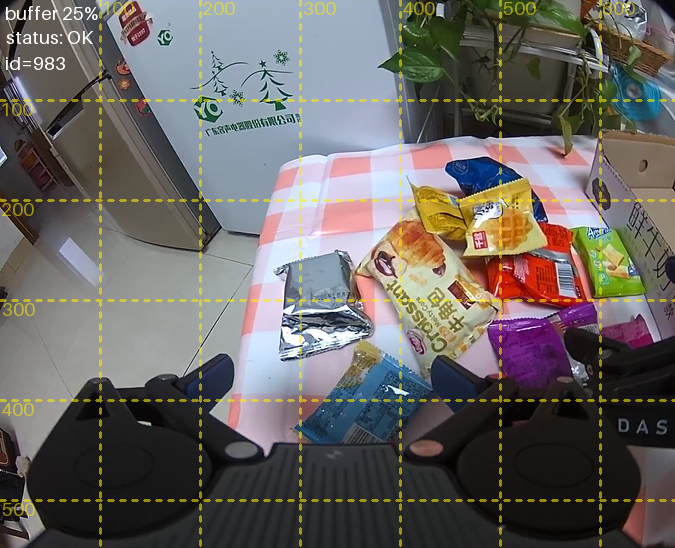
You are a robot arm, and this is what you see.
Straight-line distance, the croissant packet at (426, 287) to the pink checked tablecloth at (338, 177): 9.4 inches.
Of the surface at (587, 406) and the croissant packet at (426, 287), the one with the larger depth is the croissant packet at (426, 287).
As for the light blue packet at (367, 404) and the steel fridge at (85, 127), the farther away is the steel fridge.
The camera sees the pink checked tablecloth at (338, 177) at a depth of 15.5 inches.
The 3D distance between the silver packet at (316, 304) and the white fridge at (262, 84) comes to 14.7 inches.
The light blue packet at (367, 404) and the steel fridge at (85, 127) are 33.9 inches apart.
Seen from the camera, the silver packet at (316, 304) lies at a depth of 9.4 inches.
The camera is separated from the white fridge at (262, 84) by 15.9 inches.
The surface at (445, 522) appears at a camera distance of 1.5 inches.
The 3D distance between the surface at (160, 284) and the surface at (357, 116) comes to 27.9 inches.
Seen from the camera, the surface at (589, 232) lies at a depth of 9.0 inches.
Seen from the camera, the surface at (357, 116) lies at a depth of 16.0 inches.
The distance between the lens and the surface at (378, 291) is 10.5 inches.
